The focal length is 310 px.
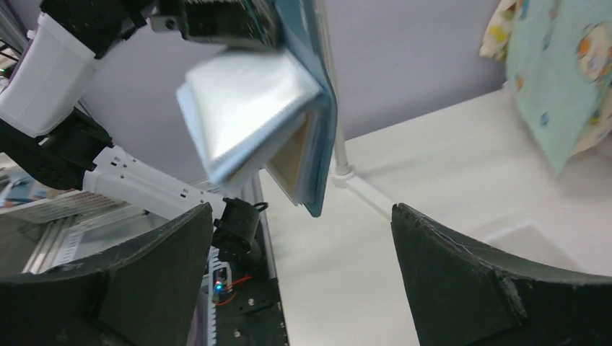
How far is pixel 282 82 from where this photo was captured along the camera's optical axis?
0.471 ft

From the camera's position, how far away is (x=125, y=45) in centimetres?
59.9

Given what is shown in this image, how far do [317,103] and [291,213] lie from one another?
0.55 metres

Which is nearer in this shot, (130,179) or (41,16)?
(41,16)

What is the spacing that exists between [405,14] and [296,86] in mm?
659

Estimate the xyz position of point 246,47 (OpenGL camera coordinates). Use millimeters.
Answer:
(-33, 71, -175)

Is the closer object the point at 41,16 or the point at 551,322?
the point at 551,322

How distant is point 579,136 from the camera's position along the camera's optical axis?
1.496 feet

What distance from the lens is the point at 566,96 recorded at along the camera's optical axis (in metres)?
0.48

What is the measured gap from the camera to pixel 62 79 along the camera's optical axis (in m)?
0.33

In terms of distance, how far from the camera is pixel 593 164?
1.899 ft

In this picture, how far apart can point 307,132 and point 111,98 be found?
671 mm

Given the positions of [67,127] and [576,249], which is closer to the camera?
[67,127]

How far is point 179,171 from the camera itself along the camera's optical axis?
31.89 inches

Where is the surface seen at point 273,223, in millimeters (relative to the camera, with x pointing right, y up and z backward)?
(-64, -105, -658)

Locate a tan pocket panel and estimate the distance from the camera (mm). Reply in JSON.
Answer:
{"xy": [292, 164], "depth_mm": 163}

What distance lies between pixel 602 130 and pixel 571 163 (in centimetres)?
11.9

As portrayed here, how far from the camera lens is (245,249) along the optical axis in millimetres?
503
